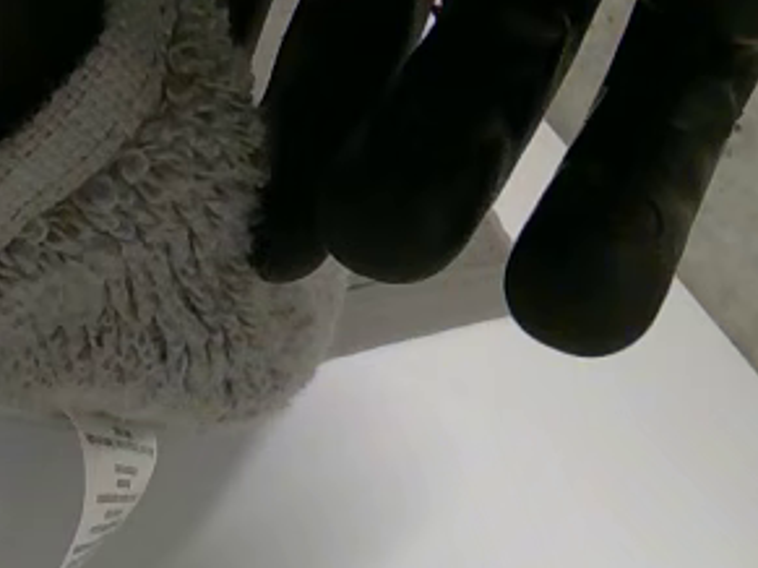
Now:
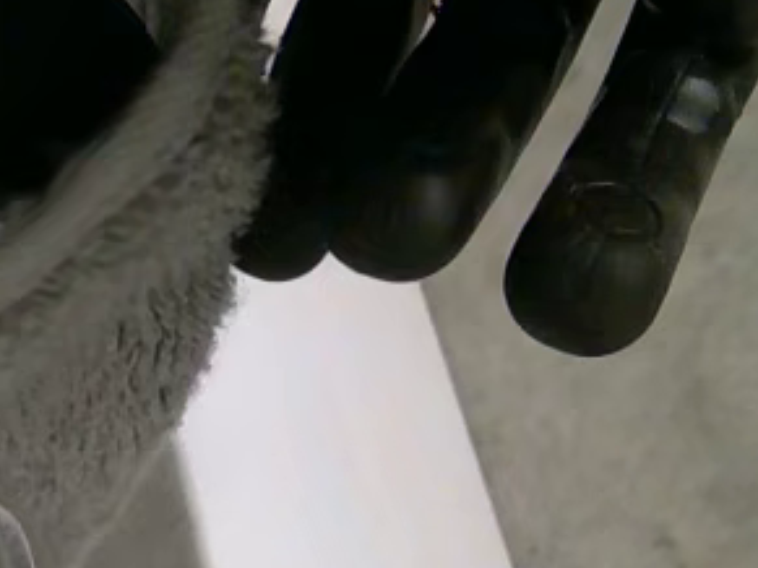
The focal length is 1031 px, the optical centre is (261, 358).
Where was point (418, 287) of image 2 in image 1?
hidden
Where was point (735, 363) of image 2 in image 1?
out of view
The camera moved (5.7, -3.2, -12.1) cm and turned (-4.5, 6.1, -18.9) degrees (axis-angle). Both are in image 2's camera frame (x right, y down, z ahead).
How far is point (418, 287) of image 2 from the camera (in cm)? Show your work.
Same point in image 1: hidden, so can't triangulate
Estimated depth ~ 75.1 cm
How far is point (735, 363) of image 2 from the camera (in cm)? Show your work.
Same point in image 1: out of view, so can't triangulate
Estimated depth ~ 64.3 cm
